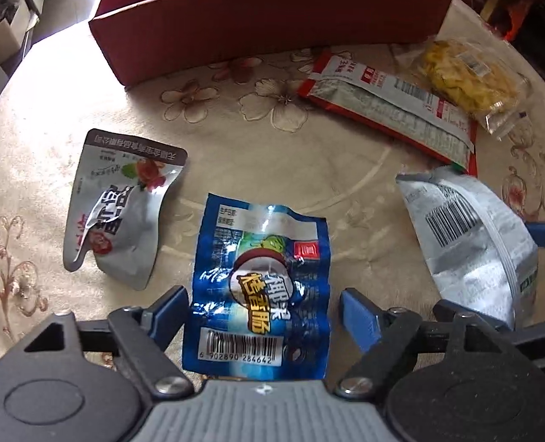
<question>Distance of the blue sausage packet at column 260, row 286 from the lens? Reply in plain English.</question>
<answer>13.7 cm, roughly.</answer>
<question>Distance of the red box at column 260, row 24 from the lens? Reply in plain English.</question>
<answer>19.0 cm, roughly.</answer>
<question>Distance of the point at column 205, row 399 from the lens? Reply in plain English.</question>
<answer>5.5 cm, roughly.</answer>
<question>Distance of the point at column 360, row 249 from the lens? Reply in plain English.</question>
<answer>16.5 cm, roughly.</answer>
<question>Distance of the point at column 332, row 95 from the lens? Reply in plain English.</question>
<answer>19.4 cm, roughly.</answer>
